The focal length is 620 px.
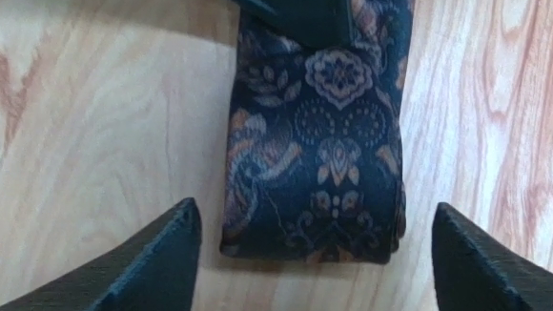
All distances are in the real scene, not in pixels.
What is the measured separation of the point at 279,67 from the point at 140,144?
0.138 ft

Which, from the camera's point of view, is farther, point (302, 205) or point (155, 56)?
point (155, 56)

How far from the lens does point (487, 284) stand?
0.320ft

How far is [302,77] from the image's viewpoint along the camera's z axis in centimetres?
15.3

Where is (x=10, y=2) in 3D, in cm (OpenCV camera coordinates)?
(-7.0, -4.0, 16.6)

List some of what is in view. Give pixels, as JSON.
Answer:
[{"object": "barely coiled tie", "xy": [314, 158]}]

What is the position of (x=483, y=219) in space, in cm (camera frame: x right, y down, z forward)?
(5.8, 1.8, 16.9)

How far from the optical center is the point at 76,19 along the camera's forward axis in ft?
0.55

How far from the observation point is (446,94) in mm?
172

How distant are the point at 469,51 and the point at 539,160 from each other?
1.45 inches

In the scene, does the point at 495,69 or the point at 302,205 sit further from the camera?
the point at 495,69

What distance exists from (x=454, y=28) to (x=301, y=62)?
0.168ft

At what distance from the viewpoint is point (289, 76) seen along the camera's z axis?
0.504 feet

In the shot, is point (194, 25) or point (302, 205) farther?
point (194, 25)

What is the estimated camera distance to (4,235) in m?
0.16

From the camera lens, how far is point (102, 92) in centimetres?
16.5

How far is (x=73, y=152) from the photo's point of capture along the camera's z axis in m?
0.16
